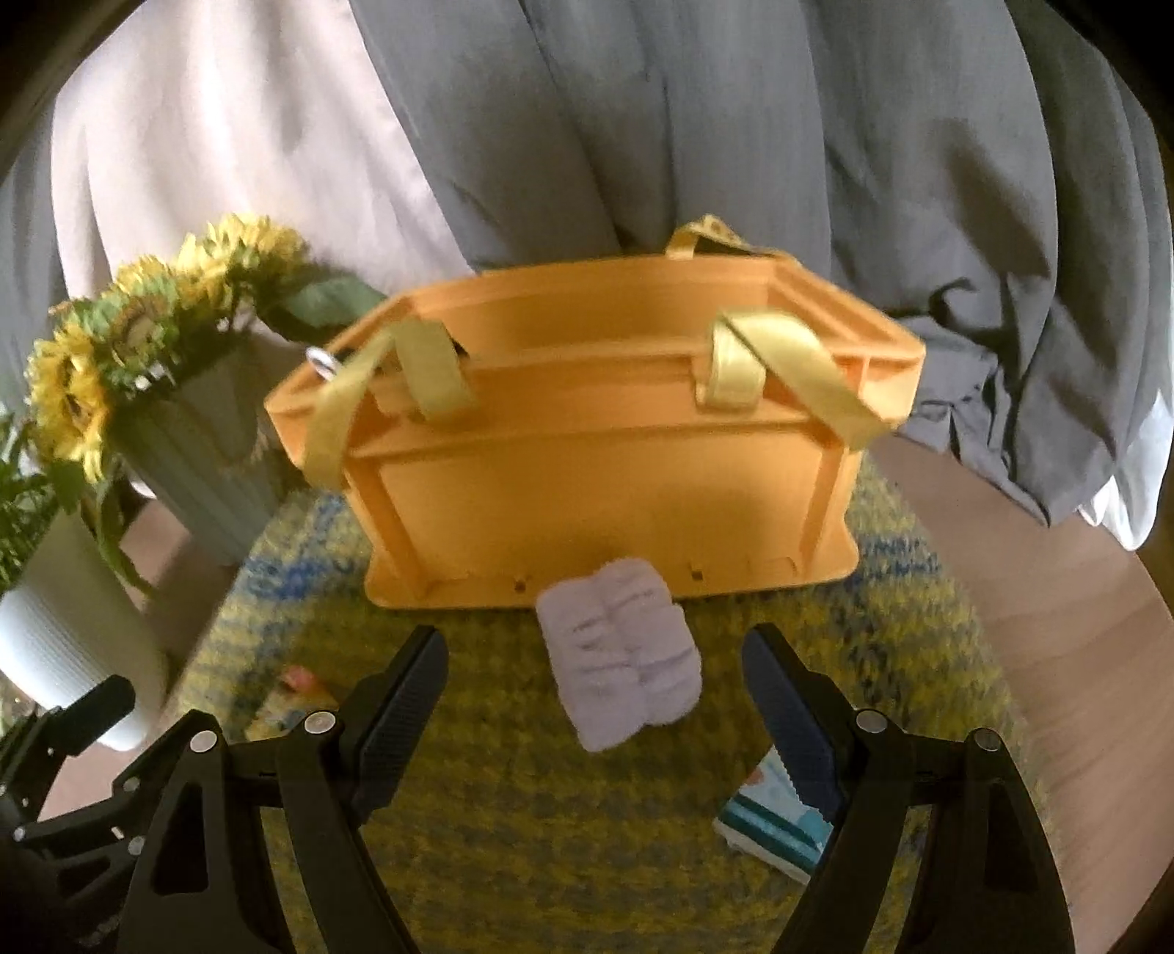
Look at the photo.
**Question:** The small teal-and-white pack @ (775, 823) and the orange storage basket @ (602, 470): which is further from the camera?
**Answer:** The orange storage basket is the farther one.

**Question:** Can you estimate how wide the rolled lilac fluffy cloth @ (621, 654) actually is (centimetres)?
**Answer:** That'd be about 5.6 cm.

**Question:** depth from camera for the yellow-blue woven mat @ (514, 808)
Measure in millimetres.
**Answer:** Approximately 158 mm.

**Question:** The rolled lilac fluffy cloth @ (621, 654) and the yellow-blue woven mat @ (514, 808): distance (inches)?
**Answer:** They're about 3.3 in apart.

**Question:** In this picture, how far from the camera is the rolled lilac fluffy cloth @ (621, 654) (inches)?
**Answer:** Its depth is about 6.4 in.

